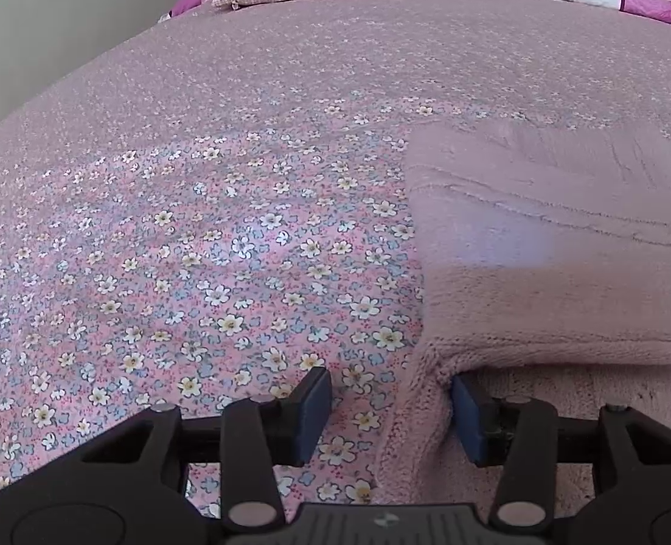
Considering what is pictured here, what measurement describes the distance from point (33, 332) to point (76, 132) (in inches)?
11.32

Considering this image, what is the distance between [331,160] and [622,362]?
8.18 inches

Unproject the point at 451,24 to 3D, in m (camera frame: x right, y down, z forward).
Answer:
(0.147, -0.336, 0.535)

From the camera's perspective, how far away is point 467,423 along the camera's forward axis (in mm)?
109

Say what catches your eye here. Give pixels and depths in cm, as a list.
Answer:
- pink knitted sweater (601, 263): 17.5 cm
- pink floral bedspread (145, 269): 23.0 cm

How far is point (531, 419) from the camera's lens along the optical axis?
0.087m

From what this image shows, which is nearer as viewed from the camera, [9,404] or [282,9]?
[9,404]

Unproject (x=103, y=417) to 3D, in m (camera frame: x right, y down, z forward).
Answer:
(-0.098, 0.059, 0.165)

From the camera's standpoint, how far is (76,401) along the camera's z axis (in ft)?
0.562

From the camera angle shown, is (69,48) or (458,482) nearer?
(458,482)

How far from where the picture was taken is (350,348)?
0.578ft

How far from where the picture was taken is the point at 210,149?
0.313 m

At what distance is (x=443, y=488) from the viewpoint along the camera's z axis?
12.5 centimetres

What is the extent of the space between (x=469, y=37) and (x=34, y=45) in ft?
5.621

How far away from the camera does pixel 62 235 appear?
26.9 centimetres

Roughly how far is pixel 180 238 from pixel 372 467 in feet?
0.549

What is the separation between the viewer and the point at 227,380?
173 mm

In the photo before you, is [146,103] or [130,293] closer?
[130,293]
